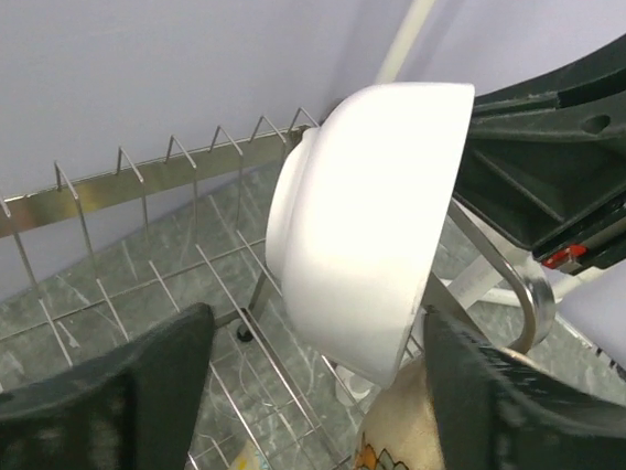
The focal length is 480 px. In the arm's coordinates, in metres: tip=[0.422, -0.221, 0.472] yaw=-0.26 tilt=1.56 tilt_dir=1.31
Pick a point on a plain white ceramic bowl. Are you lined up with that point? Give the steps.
Plain white ceramic bowl: pixel (367, 191)
Going straight down, the gripper lands at: (316, 313)
Gap right in the picture ≈ 0.002 m
Gap up in the picture ≈ 0.015 m
Picture right, in the arm's axes = (cos(yaw), sin(yaw)) = (cos(-0.26), sin(-0.26)) = (0.966, -0.257)
Picture up, in the arm's axes = (-sin(yaw), cos(yaw)) = (0.257, 0.966)
Move = gap right × picture right + gap up × picture up = 0.002 × (0.966, -0.257) + 0.015 × (0.257, 0.966) = (0.006, 0.014) m
Goal = tip + move = (0.422, -0.221) + (0.006, 0.014) = (0.428, -0.207) m
Length of the move = √(0.006² + 0.014²) = 0.015 m
Lined up (within 0.02 m)? 0.015 < 0.02, so yes
